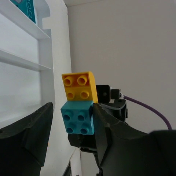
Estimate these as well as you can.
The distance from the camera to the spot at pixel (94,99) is 17 centimetres.
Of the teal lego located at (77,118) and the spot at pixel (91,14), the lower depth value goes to the teal lego located at (77,118).
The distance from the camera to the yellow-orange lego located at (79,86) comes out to 16 centimetres.
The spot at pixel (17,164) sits 6 centimetres from the camera.
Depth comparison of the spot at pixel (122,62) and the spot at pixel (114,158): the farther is the spot at pixel (122,62).
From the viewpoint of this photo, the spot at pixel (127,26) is 71 centimetres away.
